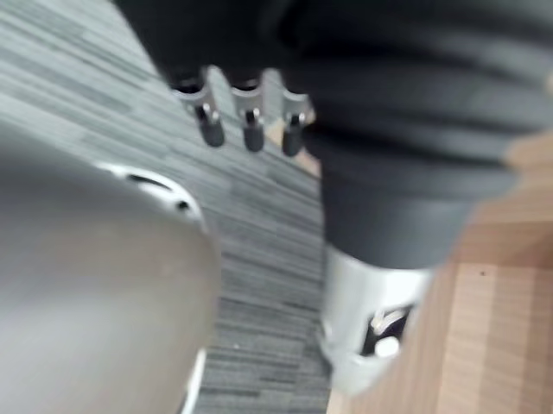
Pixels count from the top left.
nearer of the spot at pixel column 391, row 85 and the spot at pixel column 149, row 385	the spot at pixel column 391, row 85
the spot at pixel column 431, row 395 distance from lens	778 mm
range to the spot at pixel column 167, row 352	110 mm
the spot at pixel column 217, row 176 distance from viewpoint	622 mm
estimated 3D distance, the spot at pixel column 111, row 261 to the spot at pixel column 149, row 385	52 mm
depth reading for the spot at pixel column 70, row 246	87 mm
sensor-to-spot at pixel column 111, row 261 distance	95 mm
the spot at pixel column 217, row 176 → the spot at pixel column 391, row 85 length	588 mm
